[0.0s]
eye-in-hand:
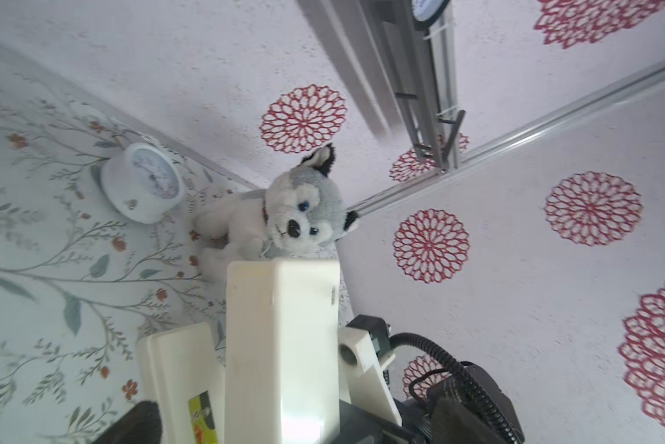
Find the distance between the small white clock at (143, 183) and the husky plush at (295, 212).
The estimated distance from the husky plush at (295, 212) to the small white clock at (143, 183) is 18.5 centimeters.
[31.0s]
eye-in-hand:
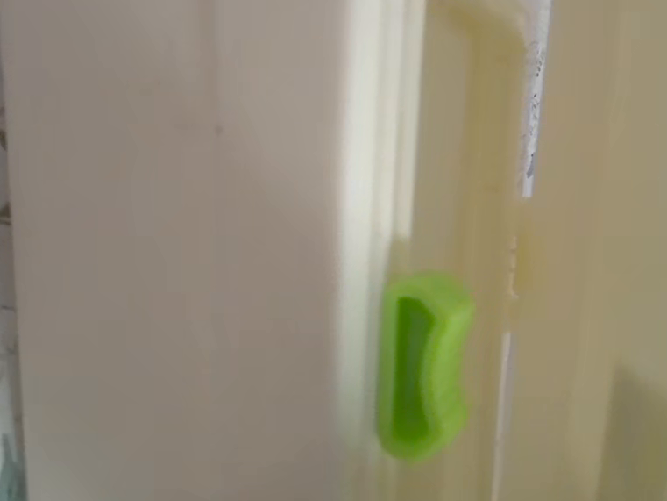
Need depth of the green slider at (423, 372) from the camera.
The distance from the camera to the green slider at (423, 372) is 8.1 centimeters.
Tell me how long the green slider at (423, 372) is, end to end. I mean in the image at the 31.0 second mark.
Lengthwise, the green slider at (423, 372) comes in at around 2.5 centimeters.
